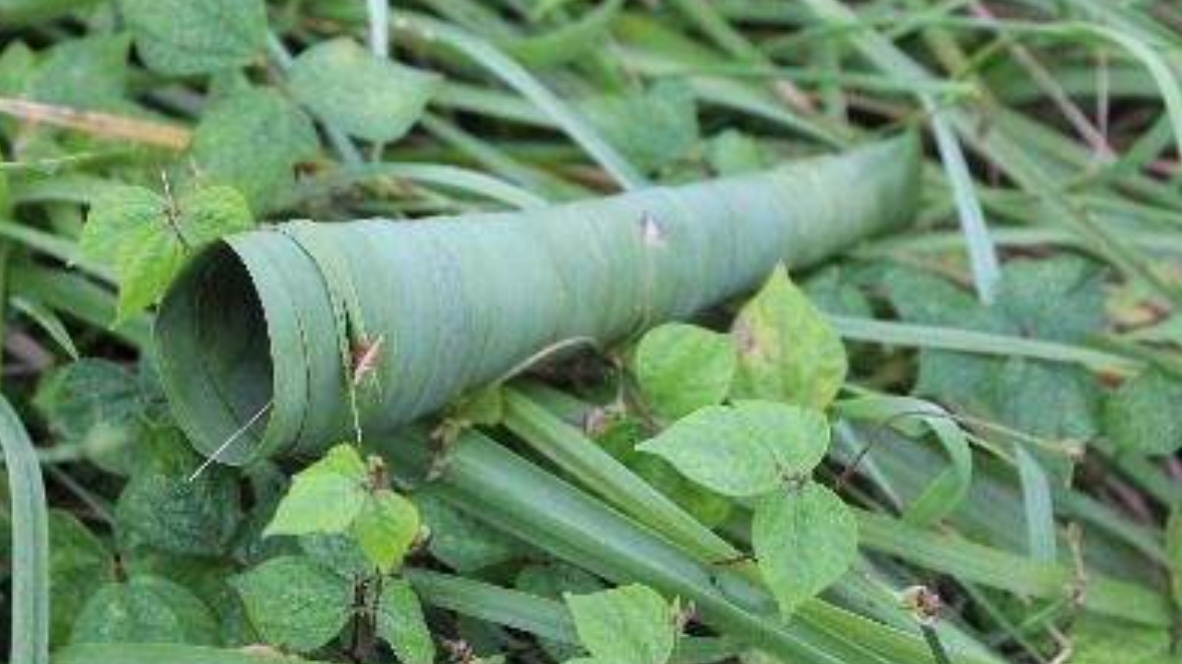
How far away from the viewer does point (654, 250) sit, in cm?
Answer: 71.9 centimetres
I want to know how far the clover-like leaf at pixel (744, 446) is from the rolled green leaf cone at pixel (482, 292). (Unit: cm)
Answer: 7.9 centimetres
How far into the scene is the rolled green leaf cone at pixel (482, 292), counting from the camera, in cm?
Answer: 65.8 centimetres
Given point (798, 467) and point (699, 154), return the one closer to the camera.
Answer: point (798, 467)
I want to know how far the clover-like leaf at pixel (744, 446) is from the camera. (Unit: cm)
Answer: 63.6 centimetres
